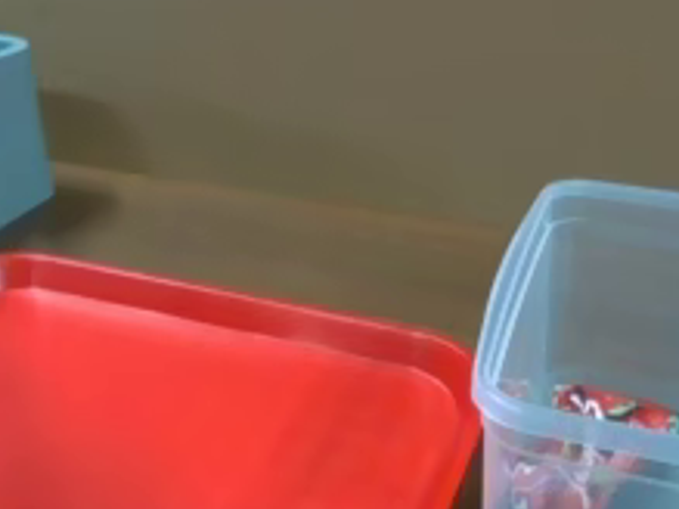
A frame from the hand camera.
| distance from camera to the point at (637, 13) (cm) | 55.7 |
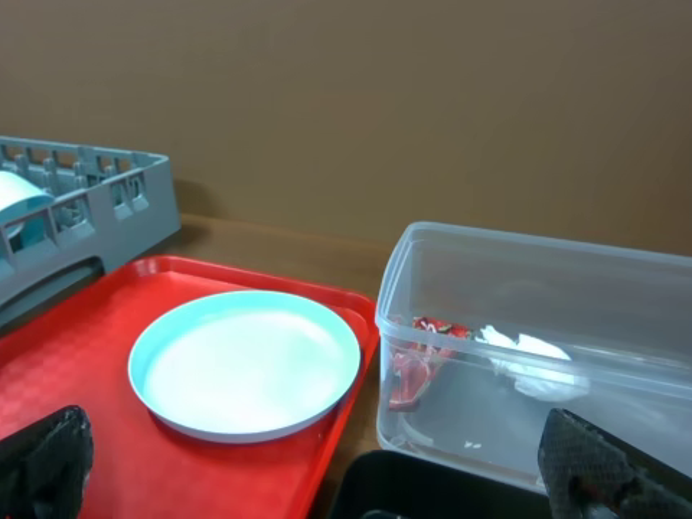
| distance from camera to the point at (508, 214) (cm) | 58.4 |
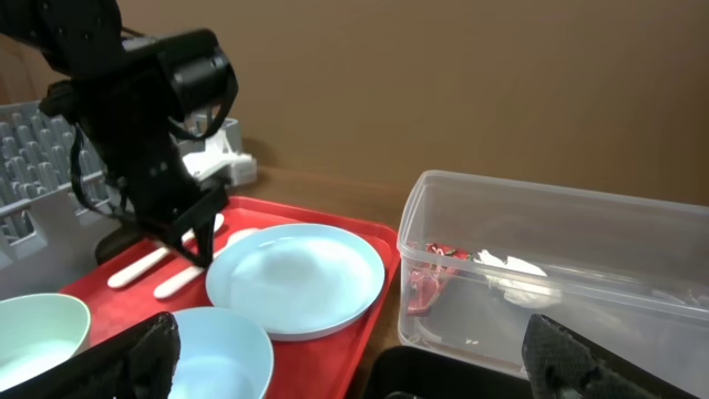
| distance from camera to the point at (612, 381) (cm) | 6.4 |
